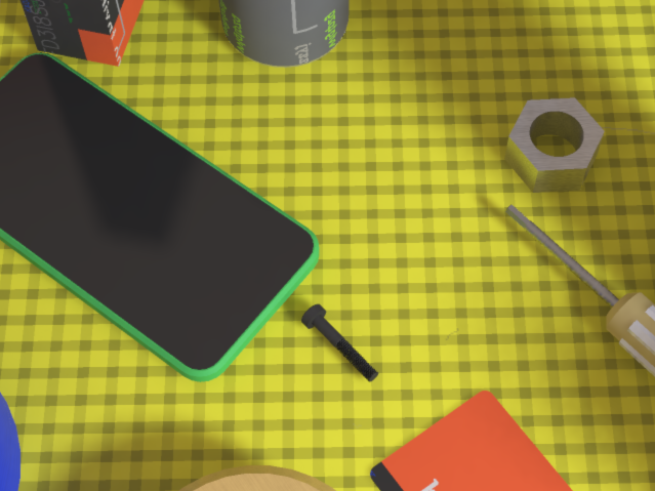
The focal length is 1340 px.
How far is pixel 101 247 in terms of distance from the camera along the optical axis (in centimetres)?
50.4

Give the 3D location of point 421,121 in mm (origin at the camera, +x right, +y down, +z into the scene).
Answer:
(38, -50, 538)

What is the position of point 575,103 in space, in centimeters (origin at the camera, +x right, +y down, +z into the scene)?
(9.7, -5.6, 52.0)

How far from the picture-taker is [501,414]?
0.48 metres

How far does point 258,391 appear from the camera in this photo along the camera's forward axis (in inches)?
19.09

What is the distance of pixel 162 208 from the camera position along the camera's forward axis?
20.13 inches

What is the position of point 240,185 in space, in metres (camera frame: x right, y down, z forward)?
(-0.034, -0.023, 0.516)

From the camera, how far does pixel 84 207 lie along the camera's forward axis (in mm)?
512

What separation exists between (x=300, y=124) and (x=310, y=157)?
0.052ft

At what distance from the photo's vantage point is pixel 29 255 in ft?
1.65

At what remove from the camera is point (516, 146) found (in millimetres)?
512

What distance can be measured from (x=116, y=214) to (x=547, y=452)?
0.18 m

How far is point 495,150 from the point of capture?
0.53 meters

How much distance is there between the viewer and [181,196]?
20.23 inches

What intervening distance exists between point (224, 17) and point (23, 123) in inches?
3.57

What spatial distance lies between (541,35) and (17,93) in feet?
0.71
